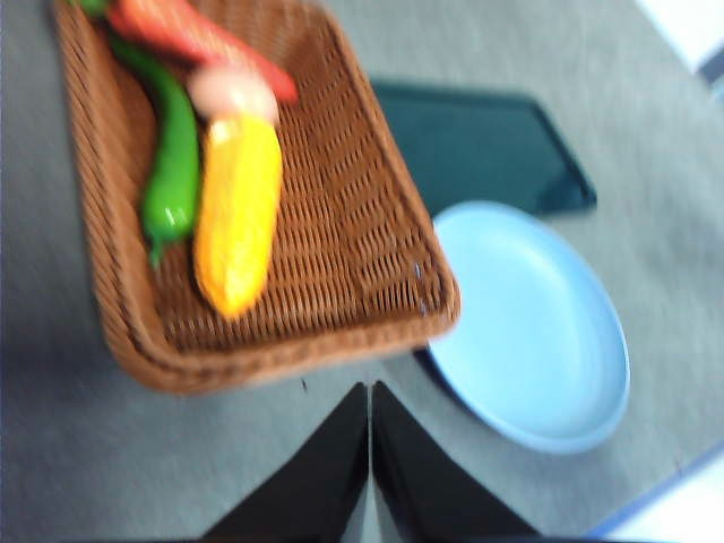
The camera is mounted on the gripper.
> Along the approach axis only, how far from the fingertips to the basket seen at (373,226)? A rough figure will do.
Approximately 24 centimeters.
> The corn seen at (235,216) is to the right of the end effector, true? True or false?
False.
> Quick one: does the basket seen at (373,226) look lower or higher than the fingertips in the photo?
Higher.
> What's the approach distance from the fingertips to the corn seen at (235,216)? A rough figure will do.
Approximately 17 centimeters.
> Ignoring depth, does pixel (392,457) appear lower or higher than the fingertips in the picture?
Lower.
